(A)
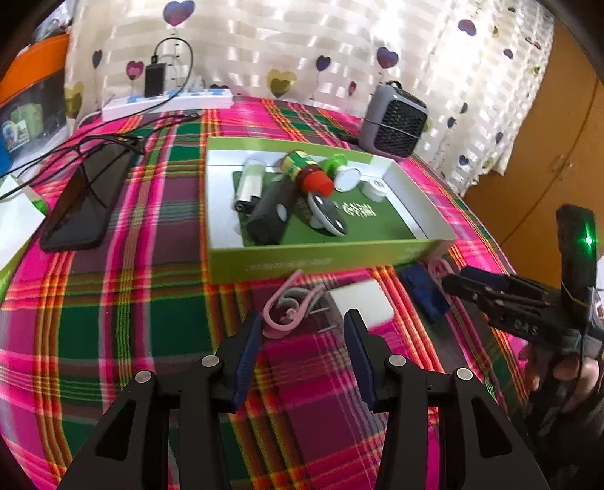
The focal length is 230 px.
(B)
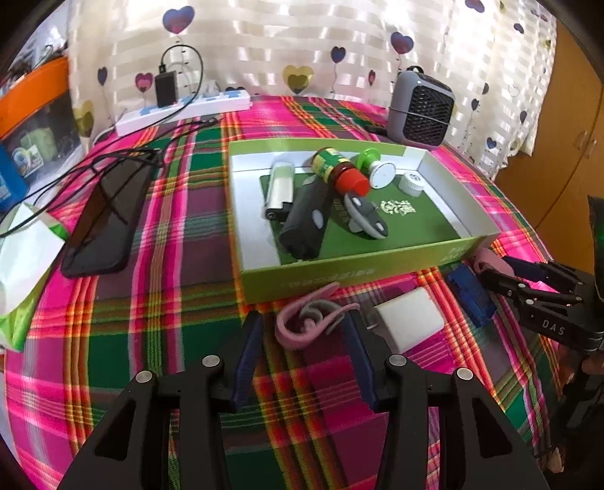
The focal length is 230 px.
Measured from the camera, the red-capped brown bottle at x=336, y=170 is 18.8 centimetres away.
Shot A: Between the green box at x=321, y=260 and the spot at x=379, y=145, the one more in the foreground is the green box at x=321, y=260.
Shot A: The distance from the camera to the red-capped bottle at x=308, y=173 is 20.5 centimetres.
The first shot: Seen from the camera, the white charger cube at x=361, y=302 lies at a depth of 14.3 centimetres.
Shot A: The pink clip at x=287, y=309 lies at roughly 14.5 centimetres from the camera.
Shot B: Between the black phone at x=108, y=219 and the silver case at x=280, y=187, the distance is 15.9 centimetres.
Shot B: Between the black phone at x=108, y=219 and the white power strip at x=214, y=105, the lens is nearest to the black phone.
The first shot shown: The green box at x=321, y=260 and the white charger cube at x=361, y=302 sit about 3.8 centimetres from each other.
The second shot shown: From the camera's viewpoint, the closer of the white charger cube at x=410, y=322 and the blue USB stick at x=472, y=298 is the white charger cube.
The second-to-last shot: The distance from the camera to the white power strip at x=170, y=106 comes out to 29.6 centimetres.
